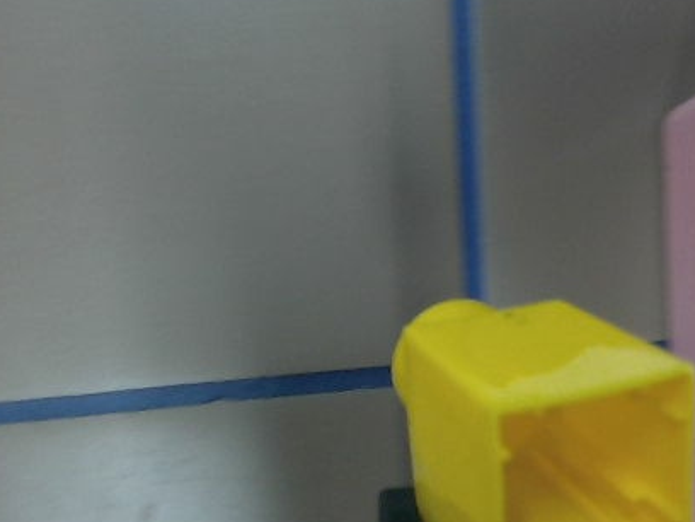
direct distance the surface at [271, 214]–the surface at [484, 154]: 10.6 cm.
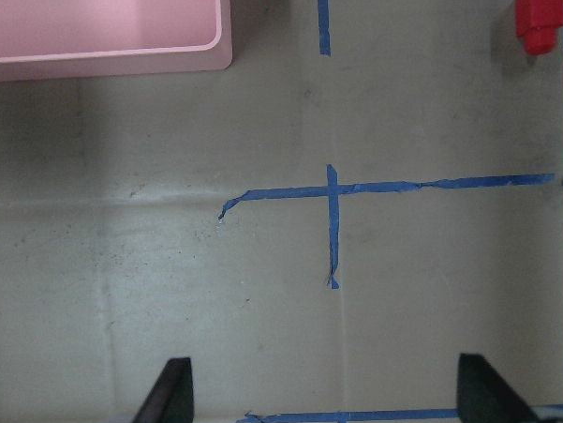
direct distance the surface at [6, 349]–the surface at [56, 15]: 36.0 cm.
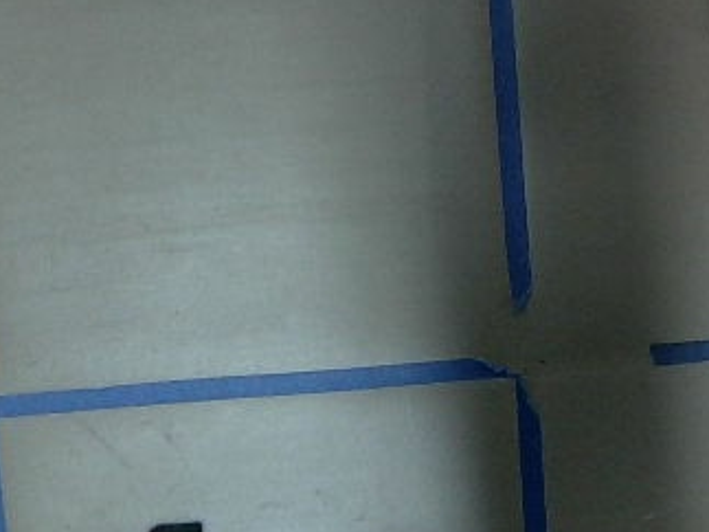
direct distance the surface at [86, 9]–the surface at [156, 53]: 3.5 cm.
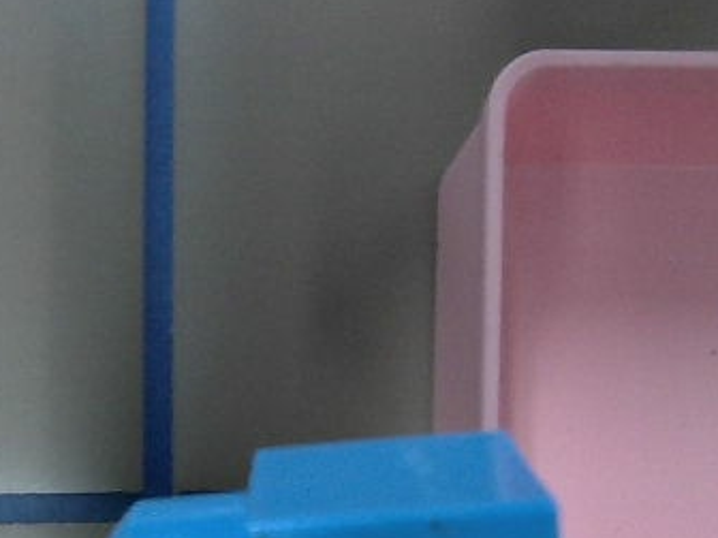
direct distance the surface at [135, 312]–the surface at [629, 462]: 17.6 cm.
